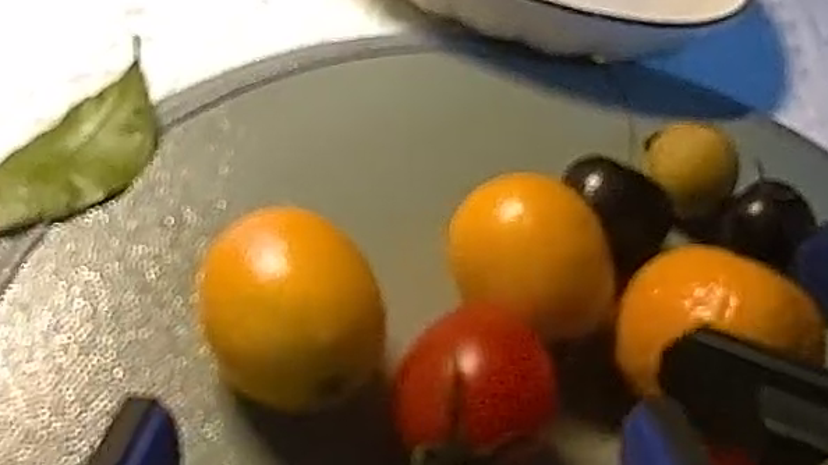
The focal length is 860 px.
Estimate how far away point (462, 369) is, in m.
0.14
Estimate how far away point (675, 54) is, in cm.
28.9
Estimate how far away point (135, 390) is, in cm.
14.9
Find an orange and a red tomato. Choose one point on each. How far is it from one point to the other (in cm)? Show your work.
Orange: pixel (286, 293), depth ≈ 13.8 cm
Red tomato: pixel (471, 387), depth ≈ 13.7 cm
Gap across the image ≈ 3.4 cm
Depth gap = 13.8 − 13.7 = 0.1 cm
Total distance = √(gap across the image² + depth gap²) = √(3.4² + 0.1²) = 3.4 cm
